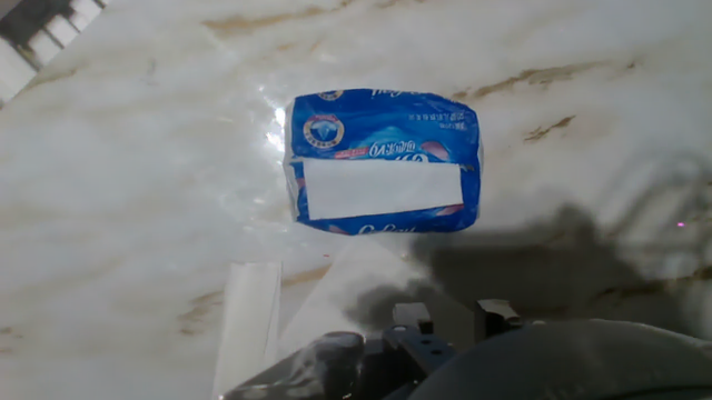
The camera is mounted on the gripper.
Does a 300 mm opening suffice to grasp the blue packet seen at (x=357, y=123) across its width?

Yes.

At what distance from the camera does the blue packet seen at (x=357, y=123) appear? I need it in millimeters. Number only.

375

